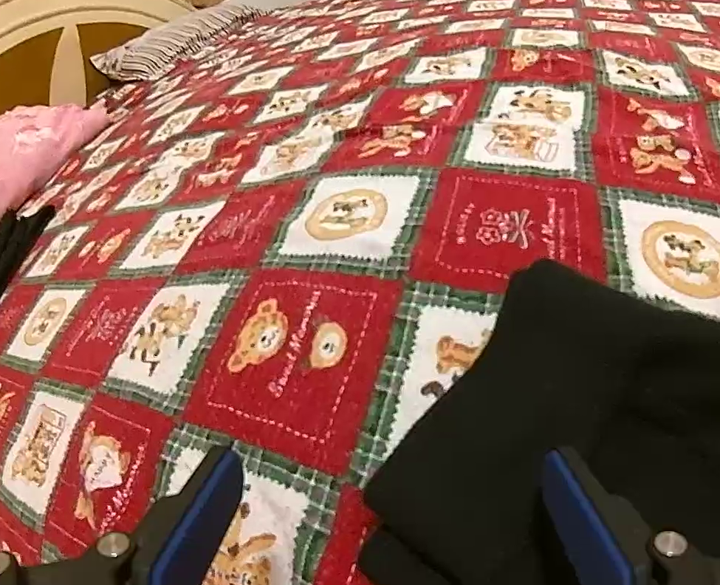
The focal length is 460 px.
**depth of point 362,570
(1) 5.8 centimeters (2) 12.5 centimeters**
(2)

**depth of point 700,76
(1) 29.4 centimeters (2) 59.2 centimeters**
(1)

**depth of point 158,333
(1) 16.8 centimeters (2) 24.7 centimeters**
(2)

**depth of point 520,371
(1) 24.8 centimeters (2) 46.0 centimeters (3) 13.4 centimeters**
(3)

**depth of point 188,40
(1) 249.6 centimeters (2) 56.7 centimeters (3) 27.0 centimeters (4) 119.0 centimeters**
(4)

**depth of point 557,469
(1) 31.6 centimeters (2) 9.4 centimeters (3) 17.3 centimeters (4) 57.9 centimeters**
(2)

